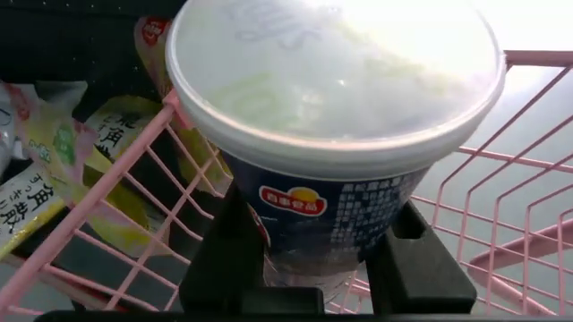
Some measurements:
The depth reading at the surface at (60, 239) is 0.142 m.
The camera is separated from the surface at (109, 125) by 0.480 m.
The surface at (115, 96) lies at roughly 0.537 m from the camera.
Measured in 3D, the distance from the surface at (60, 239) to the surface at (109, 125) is 0.394 m.
